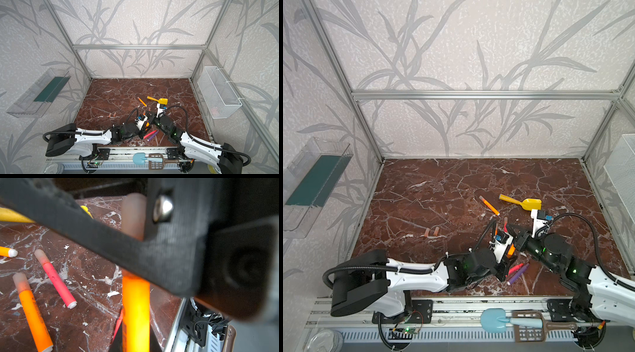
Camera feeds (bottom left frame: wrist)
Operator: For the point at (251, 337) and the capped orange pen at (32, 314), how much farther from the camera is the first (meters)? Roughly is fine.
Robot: 0.19
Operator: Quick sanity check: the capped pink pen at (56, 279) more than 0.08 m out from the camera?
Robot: yes
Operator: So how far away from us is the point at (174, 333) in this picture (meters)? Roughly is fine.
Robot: 0.24
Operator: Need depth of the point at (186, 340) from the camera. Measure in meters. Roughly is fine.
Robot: 0.25
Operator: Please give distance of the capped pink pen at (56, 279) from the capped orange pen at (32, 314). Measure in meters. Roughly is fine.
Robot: 0.06
